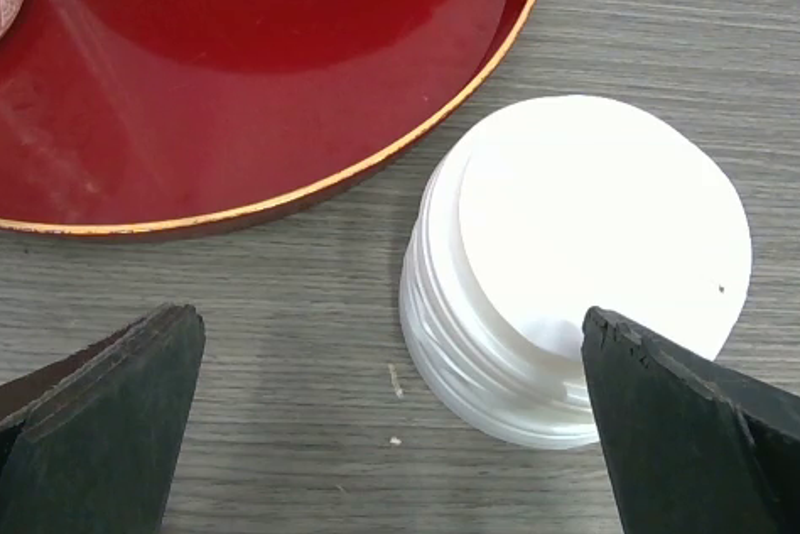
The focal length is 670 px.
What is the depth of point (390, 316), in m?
0.209
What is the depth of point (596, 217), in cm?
17.8
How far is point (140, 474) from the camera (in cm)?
11.6
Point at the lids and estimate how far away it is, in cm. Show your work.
Position in the image: (591, 240)
Endpoints: (417, 368), (709, 158)
Apparent size = sqrt((709 - 417)^2 + (368 - 158)^2) = 360 px
True size: about 10.1 cm
Depth = focal length * true size / apparent size = 670 * 10.1 / 360 = 18.8 cm
